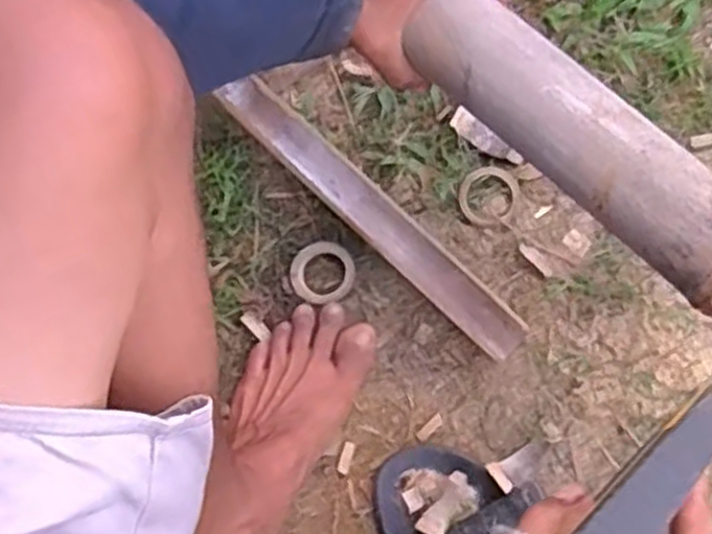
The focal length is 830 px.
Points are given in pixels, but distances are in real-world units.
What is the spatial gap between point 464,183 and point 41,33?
470 millimetres

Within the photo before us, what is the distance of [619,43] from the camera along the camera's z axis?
0.740 m

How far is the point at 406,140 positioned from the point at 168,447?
0.404 meters

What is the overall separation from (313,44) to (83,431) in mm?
271

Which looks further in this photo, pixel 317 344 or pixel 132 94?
pixel 317 344

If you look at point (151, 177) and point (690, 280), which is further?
point (690, 280)

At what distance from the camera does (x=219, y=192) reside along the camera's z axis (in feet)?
2.461

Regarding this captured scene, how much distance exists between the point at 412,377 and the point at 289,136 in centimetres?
24.0

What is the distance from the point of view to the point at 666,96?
72.4cm

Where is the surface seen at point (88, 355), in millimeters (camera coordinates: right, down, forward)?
(-120, 40, 382)

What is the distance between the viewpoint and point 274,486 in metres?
0.608

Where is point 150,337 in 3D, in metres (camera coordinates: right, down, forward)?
(-0.099, 0.034, 0.409)

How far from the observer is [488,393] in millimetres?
690

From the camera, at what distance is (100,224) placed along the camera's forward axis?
33.4cm

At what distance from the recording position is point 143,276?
0.382 metres

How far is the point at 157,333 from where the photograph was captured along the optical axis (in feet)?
1.350

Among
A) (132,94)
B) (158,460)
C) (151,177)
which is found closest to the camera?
(132,94)

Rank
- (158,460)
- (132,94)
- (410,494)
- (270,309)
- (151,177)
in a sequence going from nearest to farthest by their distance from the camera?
(132,94), (151,177), (158,460), (410,494), (270,309)

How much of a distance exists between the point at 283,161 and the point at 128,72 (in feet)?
1.391

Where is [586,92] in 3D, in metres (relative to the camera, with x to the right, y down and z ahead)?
(0.137, -0.104, 0.484)

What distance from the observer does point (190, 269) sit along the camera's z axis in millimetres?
417

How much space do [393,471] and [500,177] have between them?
270mm
